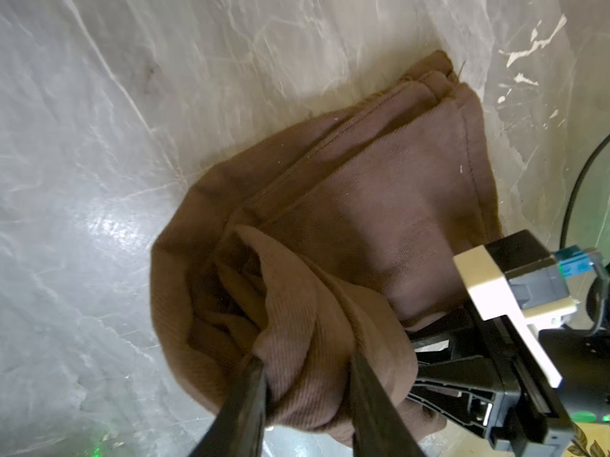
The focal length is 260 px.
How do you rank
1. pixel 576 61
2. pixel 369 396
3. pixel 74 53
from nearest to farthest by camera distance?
pixel 369 396 < pixel 74 53 < pixel 576 61

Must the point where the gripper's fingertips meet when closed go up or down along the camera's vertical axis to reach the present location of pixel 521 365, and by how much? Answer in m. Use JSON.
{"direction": "down", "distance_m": 0.041}

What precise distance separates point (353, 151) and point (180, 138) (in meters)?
0.104

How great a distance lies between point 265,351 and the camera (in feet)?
0.275

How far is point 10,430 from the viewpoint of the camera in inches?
6.85

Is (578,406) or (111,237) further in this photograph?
(578,406)

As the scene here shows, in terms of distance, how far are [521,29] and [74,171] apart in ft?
0.958

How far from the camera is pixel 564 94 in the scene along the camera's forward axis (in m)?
0.205

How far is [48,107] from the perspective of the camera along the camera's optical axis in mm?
119

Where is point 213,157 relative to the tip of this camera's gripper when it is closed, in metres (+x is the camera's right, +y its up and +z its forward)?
(-0.053, 0.087, 0.051)

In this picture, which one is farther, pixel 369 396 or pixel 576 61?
pixel 576 61

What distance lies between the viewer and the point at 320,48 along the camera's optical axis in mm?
142

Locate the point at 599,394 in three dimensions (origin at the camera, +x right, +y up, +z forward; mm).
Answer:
(196, -104, 173)

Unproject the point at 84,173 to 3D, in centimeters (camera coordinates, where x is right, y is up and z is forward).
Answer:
(-11.5, 2.7, 13.2)

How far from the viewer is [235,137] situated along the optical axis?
0.147 m

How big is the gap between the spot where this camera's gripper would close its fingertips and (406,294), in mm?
148

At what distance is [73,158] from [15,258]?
0.062 metres

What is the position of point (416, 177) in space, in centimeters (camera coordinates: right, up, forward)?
(8.1, 3.5, 18.7)

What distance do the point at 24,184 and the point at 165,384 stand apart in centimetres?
15.4

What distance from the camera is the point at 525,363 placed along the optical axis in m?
0.179

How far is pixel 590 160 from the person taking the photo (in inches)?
9.83

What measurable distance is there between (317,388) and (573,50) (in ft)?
0.945

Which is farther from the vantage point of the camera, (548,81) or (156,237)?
(548,81)

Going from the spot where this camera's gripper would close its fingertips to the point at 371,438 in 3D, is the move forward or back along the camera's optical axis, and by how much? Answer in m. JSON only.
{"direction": "back", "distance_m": 0.030}

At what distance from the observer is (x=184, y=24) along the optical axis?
0.121 m

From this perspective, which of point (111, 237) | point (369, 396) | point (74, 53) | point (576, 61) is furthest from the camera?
point (576, 61)

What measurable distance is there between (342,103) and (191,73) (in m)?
0.086
